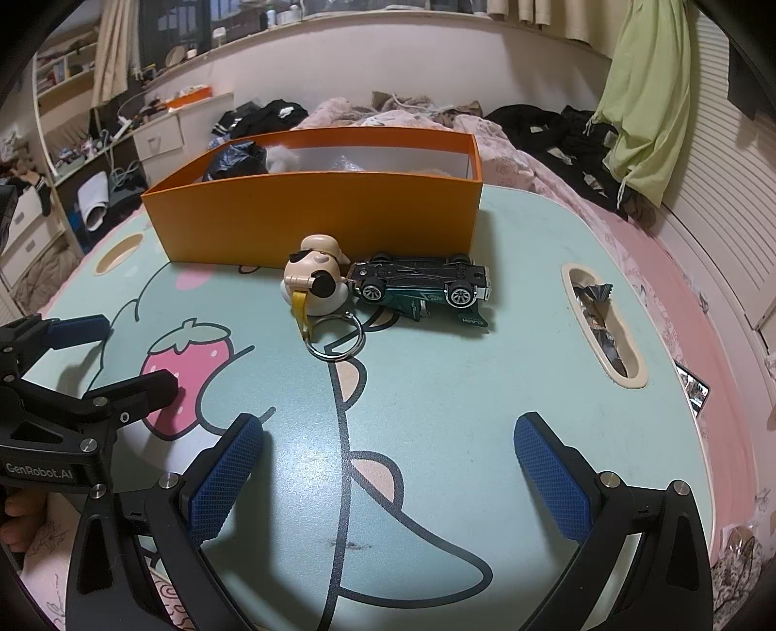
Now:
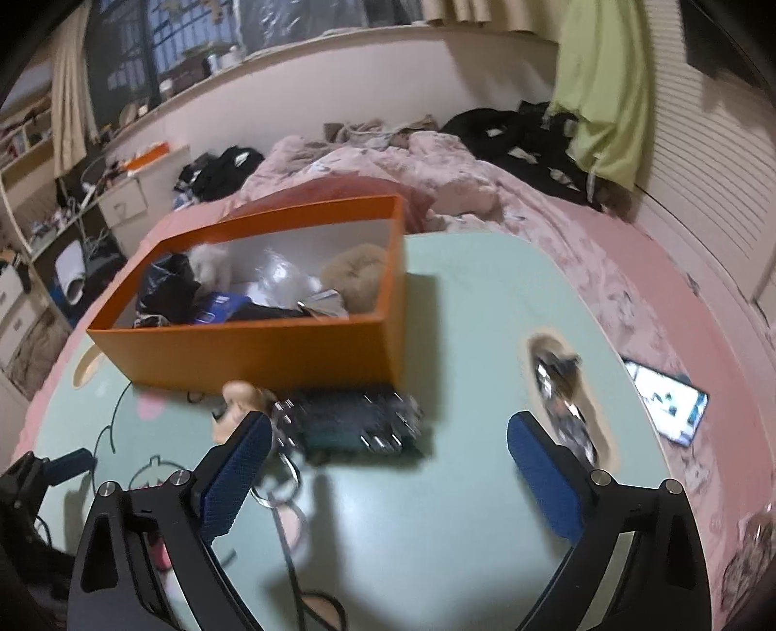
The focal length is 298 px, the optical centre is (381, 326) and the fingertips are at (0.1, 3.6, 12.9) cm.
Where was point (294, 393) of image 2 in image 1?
[369, 257]
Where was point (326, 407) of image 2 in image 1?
[405, 264]
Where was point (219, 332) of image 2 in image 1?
[310, 180]
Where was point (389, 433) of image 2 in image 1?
[468, 285]
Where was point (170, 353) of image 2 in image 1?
[242, 210]
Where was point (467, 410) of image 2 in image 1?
[521, 304]
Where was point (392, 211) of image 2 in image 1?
[467, 147]
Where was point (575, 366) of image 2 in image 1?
[608, 294]
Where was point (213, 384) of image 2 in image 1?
[276, 254]
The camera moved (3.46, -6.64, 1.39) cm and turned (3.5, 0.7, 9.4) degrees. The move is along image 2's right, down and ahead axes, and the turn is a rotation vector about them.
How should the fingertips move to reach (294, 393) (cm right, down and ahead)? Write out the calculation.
In image 1: (369, 257)
Lens distortion: small
With the camera's turn undone = (369, 257) rotated by (-3.5, -0.7, -9.4) degrees = (356, 279)
Disparity in y = 279 − 393 = -114 px
Pixels from centre = 279 − 326 = -47 px
Depth = (focal length × move down − pixels from centre × move ahead) / disparity = (298 × (-6.64) − (-47) × 1.39) / (-114) = (-1978.72 − (-65.33)) / (-114) = -1913.39 / (-114) = 16.8 cm
Right of the camera ≈ -5.2 cm
Down from the camera ≈ 4.0 cm
Offset = (right, down, depth) − fingertips = (-5.2, 4.0, 16.8) − (0.1, 3.6, 12.9) = (-5.3, 0.4, 3.9) cm
Is that point where the fingertips would close? no
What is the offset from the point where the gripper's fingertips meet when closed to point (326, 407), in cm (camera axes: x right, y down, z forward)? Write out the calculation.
In image 1: (405, 264)
Lens distortion: small
With the camera's turn undone = (405, 264) rotated by (-3.5, -0.7, -9.4) degrees = (392, 280)
Disparity in y = 280 − 407 = -127 px
Pixels from centre = 280 − 326 = -46 px
Depth = (focal length × move down − pixels from centre × move ahead) / disparity = (298 × (-6.64) − (-46) × 1.39) / (-127) = (-1978.72 − (-63.94)) / (-127) = -1914.78 / (-127) = 15.1 cm
Right of the camera ≈ -2.9 cm
Down from the camera ≈ 4.3 cm
Offset = (right, down, depth) − fingertips = (-2.9, 4.3, 15.1) − (0.1, 3.6, 12.9) = (-3.0, 0.7, 2.2) cm
Is that point where the fingertips would close? no
